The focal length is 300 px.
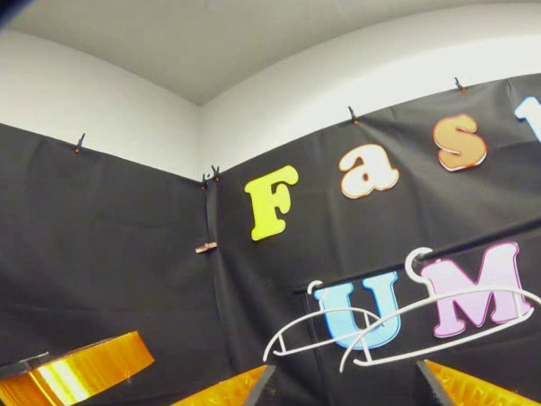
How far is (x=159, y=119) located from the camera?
7.231 feet

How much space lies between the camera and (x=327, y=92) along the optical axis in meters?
1.780

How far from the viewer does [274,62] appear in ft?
7.605

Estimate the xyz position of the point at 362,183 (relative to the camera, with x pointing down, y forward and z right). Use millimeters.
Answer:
(-88, 1061, 347)

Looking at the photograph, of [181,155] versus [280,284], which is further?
[181,155]

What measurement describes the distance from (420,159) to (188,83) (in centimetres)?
230.4

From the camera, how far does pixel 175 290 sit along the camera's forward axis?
1.118m

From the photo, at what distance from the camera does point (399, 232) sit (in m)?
0.922

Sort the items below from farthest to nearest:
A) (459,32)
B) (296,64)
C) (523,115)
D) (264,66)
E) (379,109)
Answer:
1. (264,66)
2. (296,64)
3. (459,32)
4. (379,109)
5. (523,115)

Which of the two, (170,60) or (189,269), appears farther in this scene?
(170,60)

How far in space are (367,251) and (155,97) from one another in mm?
2300

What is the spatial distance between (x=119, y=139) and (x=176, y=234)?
46.07 inches

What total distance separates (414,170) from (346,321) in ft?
2.247

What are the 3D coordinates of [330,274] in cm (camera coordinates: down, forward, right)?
(30.0, 101.9, 21.8)

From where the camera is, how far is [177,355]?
97.5cm

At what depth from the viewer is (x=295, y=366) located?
39.56 inches

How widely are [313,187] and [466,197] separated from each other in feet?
1.961

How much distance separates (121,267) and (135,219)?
0.776 feet

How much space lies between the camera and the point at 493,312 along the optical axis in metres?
0.640

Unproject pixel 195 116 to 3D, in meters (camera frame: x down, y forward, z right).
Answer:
(-0.917, 2.531, -0.739)

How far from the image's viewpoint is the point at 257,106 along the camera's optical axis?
2104 mm

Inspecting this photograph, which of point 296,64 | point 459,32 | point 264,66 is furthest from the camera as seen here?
point 264,66

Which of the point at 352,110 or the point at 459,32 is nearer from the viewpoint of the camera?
the point at 352,110
